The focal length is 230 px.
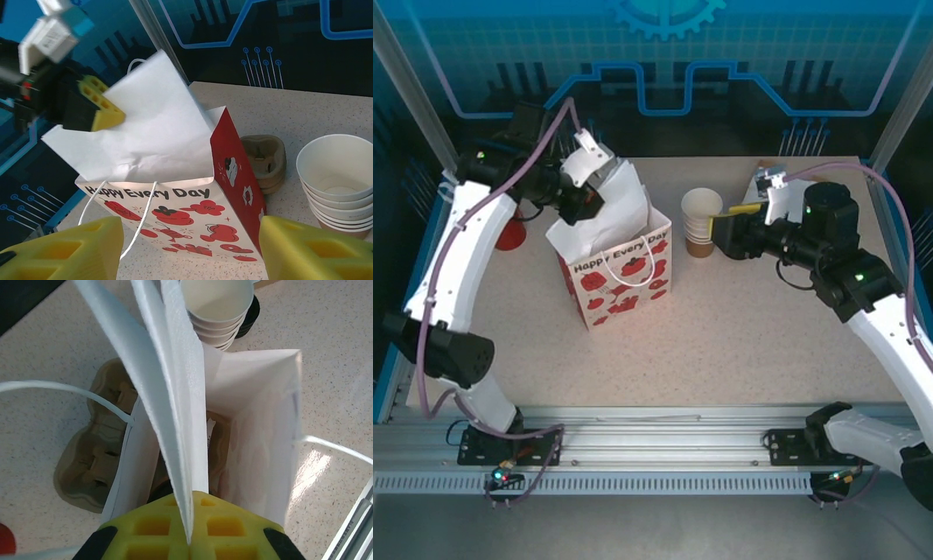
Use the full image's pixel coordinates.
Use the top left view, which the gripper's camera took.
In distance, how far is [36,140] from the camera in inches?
26.39

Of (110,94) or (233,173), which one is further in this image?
(233,173)

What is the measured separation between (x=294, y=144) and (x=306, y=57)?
8.53 inches

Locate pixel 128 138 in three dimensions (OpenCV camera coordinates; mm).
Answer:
(-76, -5, 294)

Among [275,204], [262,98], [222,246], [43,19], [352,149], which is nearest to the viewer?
[43,19]

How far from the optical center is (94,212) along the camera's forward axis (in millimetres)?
660

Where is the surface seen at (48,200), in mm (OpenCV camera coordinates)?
(-451, 189, 735)

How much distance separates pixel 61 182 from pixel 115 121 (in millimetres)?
606

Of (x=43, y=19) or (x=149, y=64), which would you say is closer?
(x=43, y=19)

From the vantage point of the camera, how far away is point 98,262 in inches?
2.74

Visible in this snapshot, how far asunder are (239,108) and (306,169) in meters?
0.408

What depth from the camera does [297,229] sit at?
7.5 cm

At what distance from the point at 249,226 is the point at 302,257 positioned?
0.276 meters

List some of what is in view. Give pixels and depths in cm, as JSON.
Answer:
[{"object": "bag", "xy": [192, 225], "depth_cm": 31.4}]

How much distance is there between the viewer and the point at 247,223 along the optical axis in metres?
0.315

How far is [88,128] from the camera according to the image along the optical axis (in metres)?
0.261

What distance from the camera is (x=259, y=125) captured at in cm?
60.4

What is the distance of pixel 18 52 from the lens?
0.756ft
